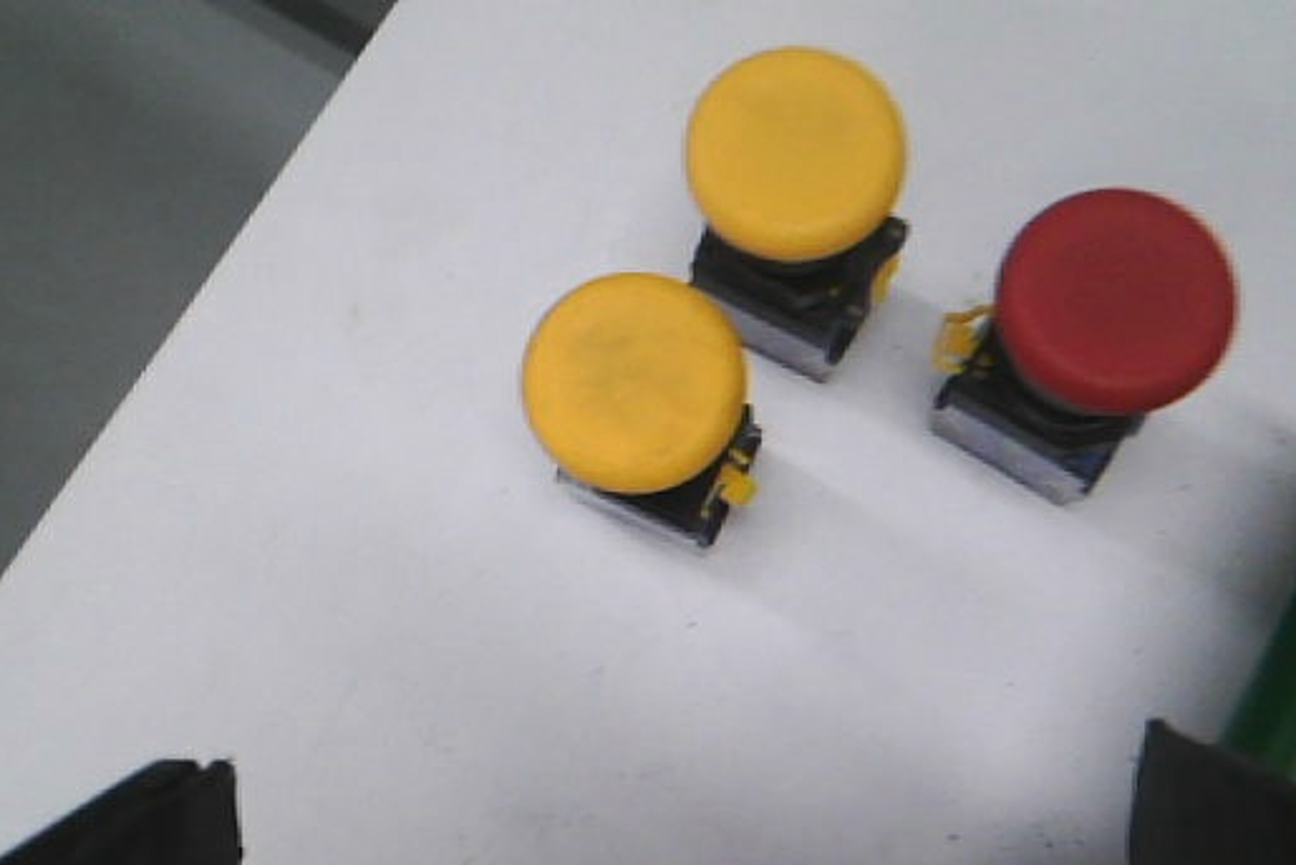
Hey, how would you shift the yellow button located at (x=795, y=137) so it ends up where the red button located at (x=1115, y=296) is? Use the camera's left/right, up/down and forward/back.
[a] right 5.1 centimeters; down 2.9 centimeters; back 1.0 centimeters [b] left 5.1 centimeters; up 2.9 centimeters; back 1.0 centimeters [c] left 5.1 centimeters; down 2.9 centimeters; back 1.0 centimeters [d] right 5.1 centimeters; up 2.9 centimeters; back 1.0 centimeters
[a] right 5.1 centimeters; down 2.9 centimeters; back 1.0 centimeters
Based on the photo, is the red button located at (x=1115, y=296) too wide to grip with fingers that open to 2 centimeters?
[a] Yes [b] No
[a] Yes
